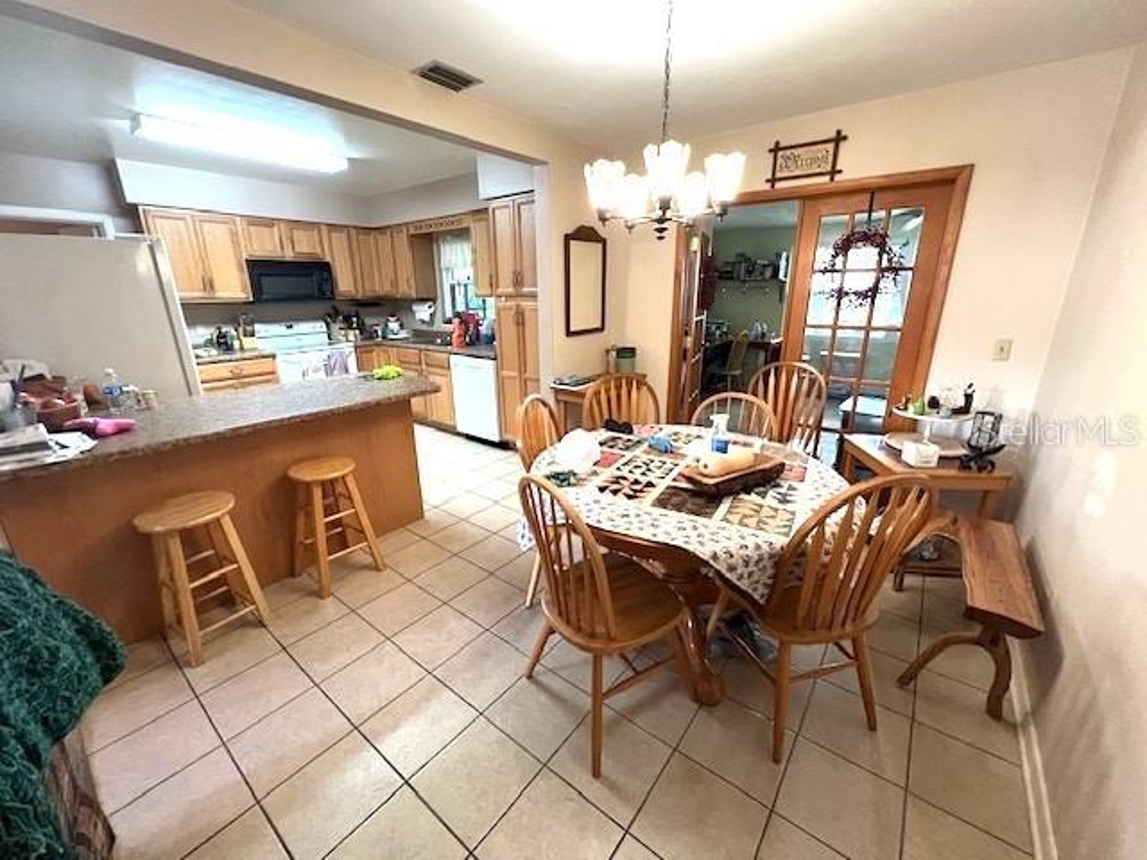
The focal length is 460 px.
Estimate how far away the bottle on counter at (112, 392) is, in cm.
223.8
